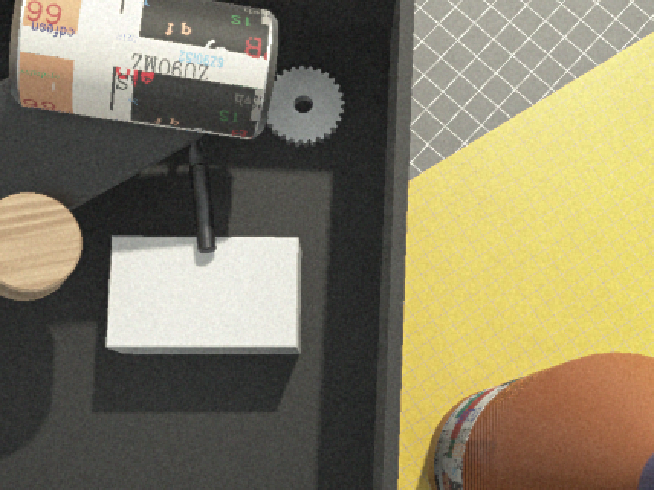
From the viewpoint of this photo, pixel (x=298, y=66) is 23 inches away.
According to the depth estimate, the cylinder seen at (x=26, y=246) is 18 inches from the camera.
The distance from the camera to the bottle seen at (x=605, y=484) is 10 inches.
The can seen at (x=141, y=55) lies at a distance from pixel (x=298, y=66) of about 6 inches.
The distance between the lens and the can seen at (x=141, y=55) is 17 inches.
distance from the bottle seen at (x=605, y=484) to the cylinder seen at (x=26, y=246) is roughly 12 inches
